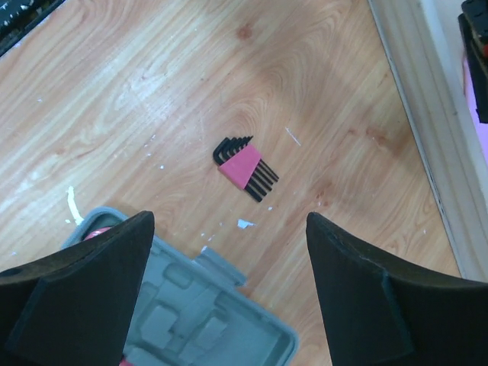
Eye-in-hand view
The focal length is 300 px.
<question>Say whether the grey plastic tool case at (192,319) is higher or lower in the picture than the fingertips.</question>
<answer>In the picture, the grey plastic tool case at (192,319) appears lower than the fingertips.</answer>
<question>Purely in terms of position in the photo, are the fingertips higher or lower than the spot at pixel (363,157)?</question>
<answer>The fingertips are lower in the photo.</answer>
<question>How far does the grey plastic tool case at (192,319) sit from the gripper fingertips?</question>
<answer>Around 0.13 metres, I'd say.</answer>
